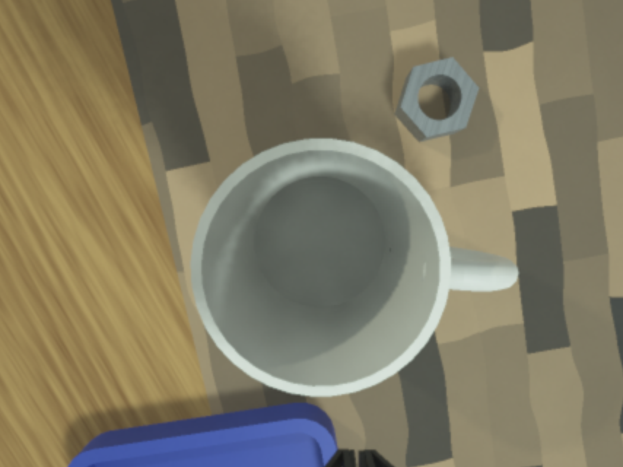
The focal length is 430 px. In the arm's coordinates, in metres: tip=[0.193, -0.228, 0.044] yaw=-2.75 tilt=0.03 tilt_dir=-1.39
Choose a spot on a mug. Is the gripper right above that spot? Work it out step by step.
Mug: pixel (327, 267)
Where the gripper would land: (336, 323)
Gap right in the image ~ -0.005 m
Gap up in the image ~ 0.030 m
Image right, in the arm's axes = (cos(yaw), sin(yaw)) = (cos(-2.75), sin(-2.75)) = (-0.924, -0.382)
Image up, in the arm's axes = (-sin(yaw), cos(yaw)) = (0.382, -0.924)
Move = gap right * image right + gap up * image up = -0.005 * (-0.924, -0.382) + 0.030 * (0.382, -0.924) = (0.016, -0.026) m
New position = tip + move = (0.193, -0.228) + (0.016, -0.026) = (0.209, -0.254) m
Length of the move = sqrt(0.016**2 + (-0.026)**2) = 0.031 m
Lined up (within 0.02 m)? 0.031 >= 0.02, so no
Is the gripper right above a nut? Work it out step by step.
Nut: pixel (454, 89)
Where the gripper would land: (336, 323)
Gap right in the image ~ 0.054 m
Gap up in the image ~ 0.118 m
Image right, in the arm's axes = (cos(yaw), sin(yaw)) = (cos(-2.75), sin(-2.75)) = (-0.924, -0.382)
Image up, in the arm's axes = (-sin(yaw), cos(yaw)) = (0.382, -0.924)
Move = gap right * image right + gap up * image up = 0.054 * (-0.924, -0.382) + 0.118 * (0.382, -0.924) = (-0.005, -0.130) m
New position = tip + move = (0.193, -0.228) + (-0.005, -0.130) = (0.188, -0.358) m
Length of the move = sqrt((-0.005)**2 + (-0.130)**2) = 0.130 m
Lined up (within 0.02 m)? 0.130 >= 0.02, so no
